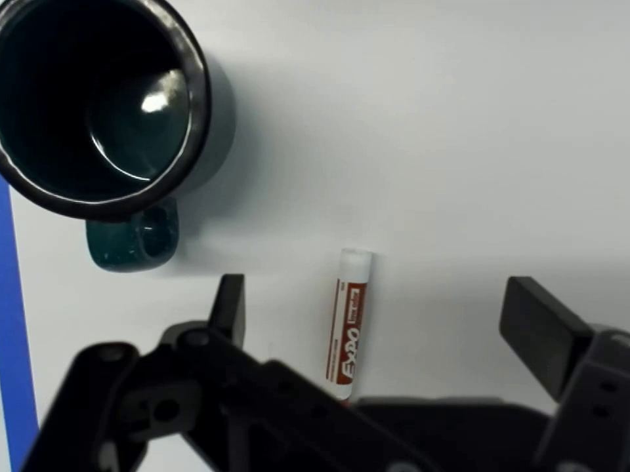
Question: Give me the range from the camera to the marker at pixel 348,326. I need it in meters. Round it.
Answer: 0.29

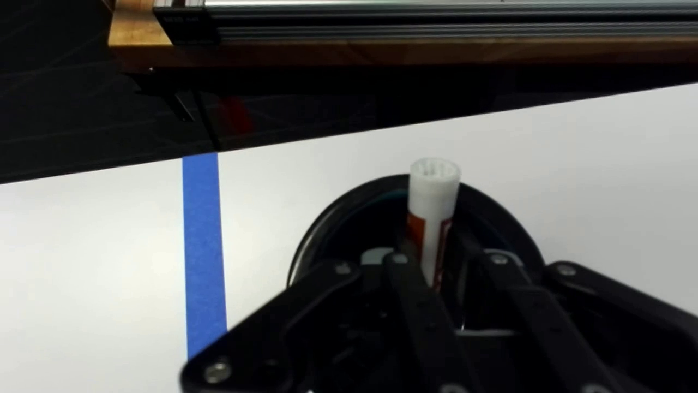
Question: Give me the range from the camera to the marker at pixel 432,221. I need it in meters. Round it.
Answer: 0.15

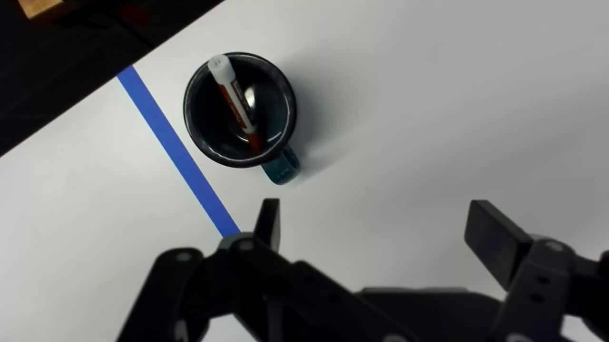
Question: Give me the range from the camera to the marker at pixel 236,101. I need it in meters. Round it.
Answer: 0.32

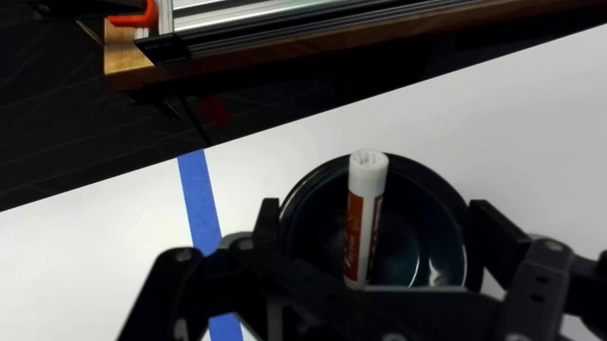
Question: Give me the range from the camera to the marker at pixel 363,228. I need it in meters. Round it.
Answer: 0.18

